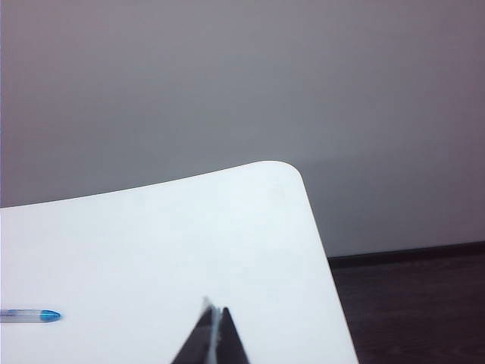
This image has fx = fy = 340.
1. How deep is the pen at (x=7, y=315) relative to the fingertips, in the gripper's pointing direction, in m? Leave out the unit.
0.154
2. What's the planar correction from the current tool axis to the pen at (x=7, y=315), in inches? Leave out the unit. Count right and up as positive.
-9.1, -8.3
